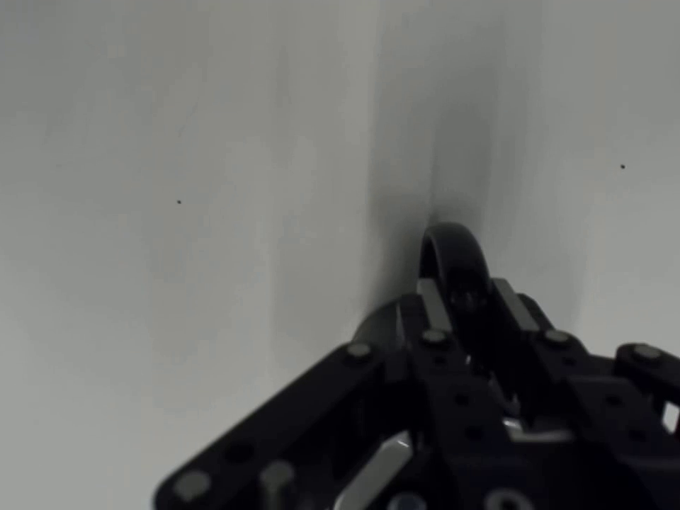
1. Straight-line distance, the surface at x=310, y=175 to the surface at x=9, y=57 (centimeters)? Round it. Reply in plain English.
Measured point to point, the surface at x=310, y=175 and the surface at x=9, y=57 are 14 cm apart.
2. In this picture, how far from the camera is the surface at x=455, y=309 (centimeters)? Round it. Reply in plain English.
The surface at x=455, y=309 has a depth from the camera of 15 cm.
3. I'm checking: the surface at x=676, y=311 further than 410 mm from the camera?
no
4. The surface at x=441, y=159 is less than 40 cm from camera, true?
yes
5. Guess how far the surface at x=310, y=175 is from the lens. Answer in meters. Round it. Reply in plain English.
The estimated depth of the surface at x=310, y=175 from the camera is 0.23 m.
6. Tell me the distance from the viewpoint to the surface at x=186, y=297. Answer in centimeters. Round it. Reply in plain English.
From the lens, the surface at x=186, y=297 is about 25 cm away.
